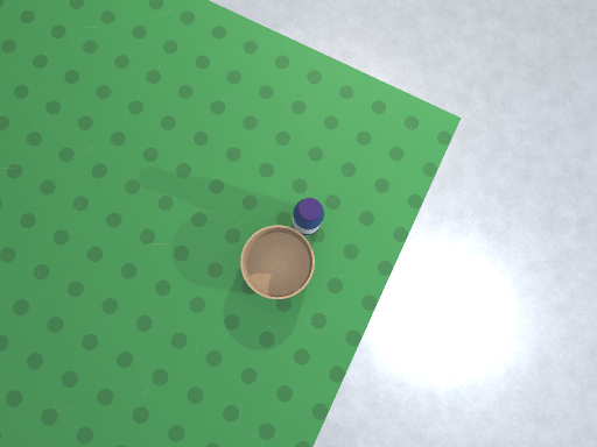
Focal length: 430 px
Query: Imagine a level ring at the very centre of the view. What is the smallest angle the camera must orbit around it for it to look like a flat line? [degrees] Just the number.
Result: 82
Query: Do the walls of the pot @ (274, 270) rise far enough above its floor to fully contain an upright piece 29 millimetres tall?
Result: yes
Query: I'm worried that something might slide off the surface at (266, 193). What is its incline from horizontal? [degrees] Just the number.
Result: 0
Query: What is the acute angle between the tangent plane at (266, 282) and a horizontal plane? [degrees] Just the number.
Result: 0
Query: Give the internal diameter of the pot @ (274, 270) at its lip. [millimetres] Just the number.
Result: 101
